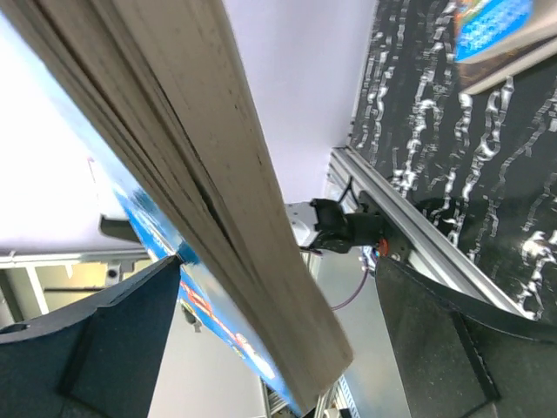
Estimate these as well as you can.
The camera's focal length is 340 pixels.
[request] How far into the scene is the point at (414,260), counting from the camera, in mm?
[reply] Around 545 mm.
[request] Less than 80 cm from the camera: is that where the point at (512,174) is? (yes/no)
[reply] Yes.
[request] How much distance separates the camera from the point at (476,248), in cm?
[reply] Around 41.8 cm.
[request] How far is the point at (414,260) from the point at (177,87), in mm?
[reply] Around 528 mm.
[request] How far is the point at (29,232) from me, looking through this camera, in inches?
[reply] Around 33.1 in.
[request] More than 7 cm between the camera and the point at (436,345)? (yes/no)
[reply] Yes.
